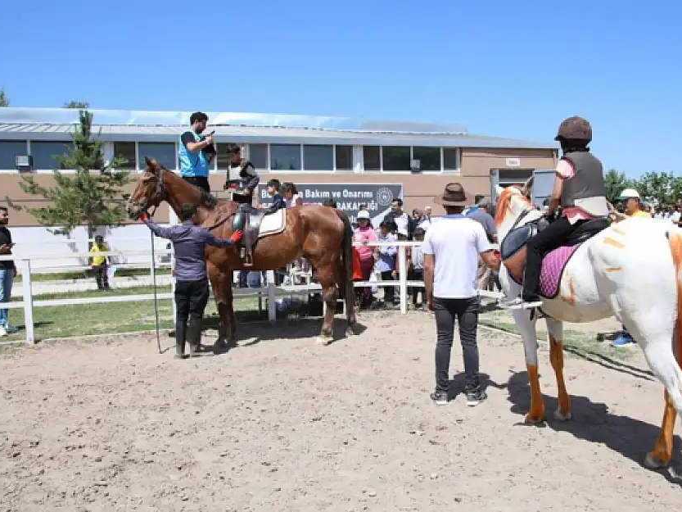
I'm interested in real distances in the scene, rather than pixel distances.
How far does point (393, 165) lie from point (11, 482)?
23601 mm

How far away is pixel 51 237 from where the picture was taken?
23297mm

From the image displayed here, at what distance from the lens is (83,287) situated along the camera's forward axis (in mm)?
16731

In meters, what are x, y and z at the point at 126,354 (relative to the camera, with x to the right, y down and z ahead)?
(-2.96, 1.36, 8.63)

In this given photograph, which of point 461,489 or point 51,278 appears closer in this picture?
point 461,489

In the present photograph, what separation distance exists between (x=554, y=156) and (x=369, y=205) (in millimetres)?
14275

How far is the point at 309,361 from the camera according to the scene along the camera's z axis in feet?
25.5

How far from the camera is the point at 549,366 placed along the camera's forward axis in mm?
7238

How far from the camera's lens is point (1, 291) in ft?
33.3

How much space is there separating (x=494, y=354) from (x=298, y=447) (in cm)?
387

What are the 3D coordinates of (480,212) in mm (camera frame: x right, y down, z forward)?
(2378, -741, 10269)

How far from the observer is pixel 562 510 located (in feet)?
12.0

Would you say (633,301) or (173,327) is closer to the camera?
(633,301)

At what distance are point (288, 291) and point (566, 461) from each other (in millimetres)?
6467

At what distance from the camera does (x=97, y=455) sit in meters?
4.87

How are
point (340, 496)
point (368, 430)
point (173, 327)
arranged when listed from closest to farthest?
point (340, 496) → point (368, 430) → point (173, 327)

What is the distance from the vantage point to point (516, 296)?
17.6ft

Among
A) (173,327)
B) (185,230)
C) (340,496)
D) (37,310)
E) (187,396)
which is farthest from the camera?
(37,310)

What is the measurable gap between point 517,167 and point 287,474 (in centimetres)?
2573

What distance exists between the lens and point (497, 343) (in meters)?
8.53

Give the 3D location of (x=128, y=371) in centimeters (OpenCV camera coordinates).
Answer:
(-258, 140, 758)

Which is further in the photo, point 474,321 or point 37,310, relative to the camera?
point 37,310

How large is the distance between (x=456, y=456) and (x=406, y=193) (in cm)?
2231
